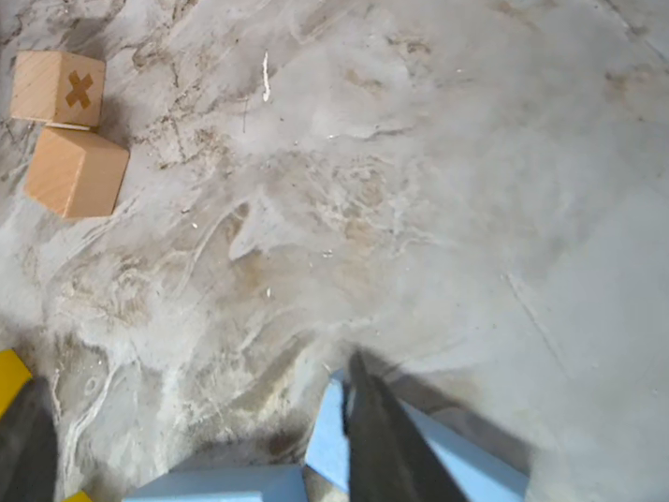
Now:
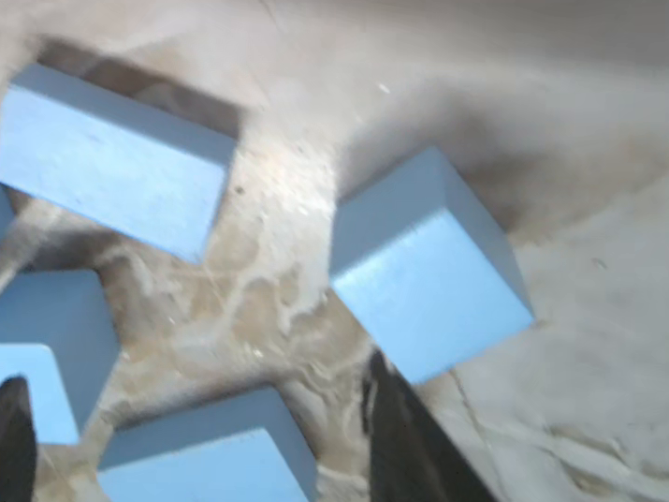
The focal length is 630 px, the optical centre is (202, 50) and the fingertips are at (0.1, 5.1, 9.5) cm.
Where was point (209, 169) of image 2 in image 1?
[505, 497]
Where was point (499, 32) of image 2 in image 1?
out of view
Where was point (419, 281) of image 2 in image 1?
out of view
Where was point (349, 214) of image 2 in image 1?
out of view
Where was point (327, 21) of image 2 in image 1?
[614, 378]
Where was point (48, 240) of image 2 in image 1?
out of view
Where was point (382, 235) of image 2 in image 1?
out of view
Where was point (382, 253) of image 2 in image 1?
out of view
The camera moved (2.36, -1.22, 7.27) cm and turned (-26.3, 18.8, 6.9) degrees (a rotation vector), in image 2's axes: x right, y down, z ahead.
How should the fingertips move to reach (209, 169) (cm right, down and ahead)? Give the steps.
Same point in image 1: (505, 497)
Lens distortion: small
Corrected for the turn = (505, 497) rotated by (26.3, -18.8, -6.9) degrees = (272, 111)
Disparity in x = 272 - 209 = 63 px
Pixels from centre = 272 - 202 = 70 px
Depth = (focal length * move right - pixels from centre * move ahead) / disparity = (630 * 2.36 - 70 * 7.27) / 63 = (1486.8 - 508.9) / 63 = 977.9 / 63 = 15.5 cm
Right of the camera ≈ 0.2 cm
Down from the camera ≈ 2.7 cm
From the fingertips = (right, down, depth) - fingertips = (0.2, 2.7, 15.5) - (0.1, 5.1, 9.5) = (0.1, -2.4, 6.0) cm
Between the fingers? no
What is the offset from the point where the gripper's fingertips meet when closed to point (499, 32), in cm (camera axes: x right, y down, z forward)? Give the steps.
Same point in image 1: out of view, so can't triangulate
Estimated depth ≈ 14.1 cm
Right of the camera = (x - centre x) * depth / focal length = (499 - 202) * 14.1 / 630 = 6.6 cm
Down from the camera = (y - centre y) * depth / focal length = (32 - 50) * 14.1 / 630 = -0.4 cm
From the fingertips = (right, down, depth) - fingertips = (6.6, -0.4, 14.1) - (0.1, 5.1, 9.5) = (6.5, -5.5, 4.6) cm
Between the fingers? no
